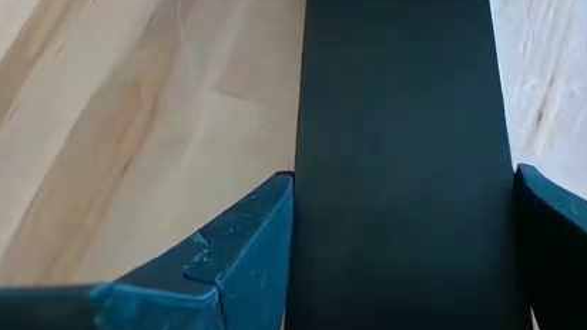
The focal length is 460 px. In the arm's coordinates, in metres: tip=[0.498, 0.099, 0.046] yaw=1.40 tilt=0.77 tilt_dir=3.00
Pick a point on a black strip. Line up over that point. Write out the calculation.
Black strip: pixel (406, 300)
Going straight down, the gripper lands at: (405, 194)
Error right in the picture: about -0.002 m
Error up in the picture: about -0.024 m
Picture right, in the arm's axes = (cos(yaw), sin(yaw)) = (cos(1.40), sin(1.40)) = (0.170, 0.985)
Picture up, in the arm's axes = (-sin(yaw), cos(yaw)) = (-0.985, 0.170)
Move = error right * picture right + error up * picture up = -0.002 * (0.170, 0.985) + (-0.024) * (-0.985, 0.170) = (0.023, -0.006) m
Target = tip + move = (0.498, 0.099) + (0.023, -0.006) = (0.521, 0.093) m
Length of the move = sqrt(0.023^2 + (-0.006)^2) = 0.024 m
Lined up before the move (within 0.02 m)? 0.024 >= 0.02, so no
